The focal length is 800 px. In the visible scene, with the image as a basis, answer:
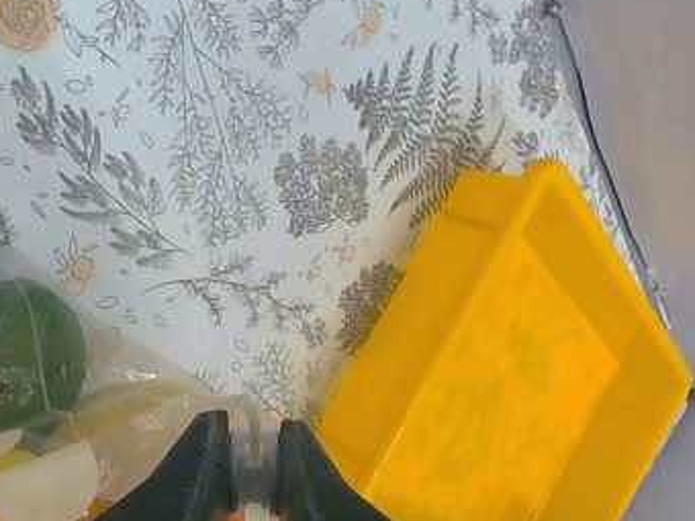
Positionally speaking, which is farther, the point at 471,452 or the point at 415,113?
the point at 471,452

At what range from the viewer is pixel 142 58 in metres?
0.329

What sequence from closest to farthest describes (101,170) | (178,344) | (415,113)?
(101,170), (178,344), (415,113)

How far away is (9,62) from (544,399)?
0.506 meters

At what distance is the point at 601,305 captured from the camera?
62.6 centimetres

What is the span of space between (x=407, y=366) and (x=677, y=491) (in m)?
0.631

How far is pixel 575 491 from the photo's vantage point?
2.359ft

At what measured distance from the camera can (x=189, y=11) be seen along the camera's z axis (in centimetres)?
33.9

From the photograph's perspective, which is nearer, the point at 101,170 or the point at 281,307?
the point at 101,170

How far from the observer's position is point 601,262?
54.4 cm

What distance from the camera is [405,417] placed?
42.5 cm

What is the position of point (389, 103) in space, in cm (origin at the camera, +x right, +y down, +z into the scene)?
(2.1, -8.3, 44.2)

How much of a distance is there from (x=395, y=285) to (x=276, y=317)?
0.092m

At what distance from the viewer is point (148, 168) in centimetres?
34.3

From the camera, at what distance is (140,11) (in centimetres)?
32.3

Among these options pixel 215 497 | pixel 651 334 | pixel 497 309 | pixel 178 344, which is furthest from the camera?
pixel 651 334

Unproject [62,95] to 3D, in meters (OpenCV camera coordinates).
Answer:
(-0.111, -0.064, 0.307)

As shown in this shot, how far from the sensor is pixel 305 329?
1.451 feet

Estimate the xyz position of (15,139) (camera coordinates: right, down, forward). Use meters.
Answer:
(-0.126, -0.046, 0.298)

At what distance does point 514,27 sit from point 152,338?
28.9 cm

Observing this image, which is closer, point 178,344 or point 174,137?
point 174,137

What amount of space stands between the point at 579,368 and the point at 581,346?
2.2cm

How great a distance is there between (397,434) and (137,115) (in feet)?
0.688
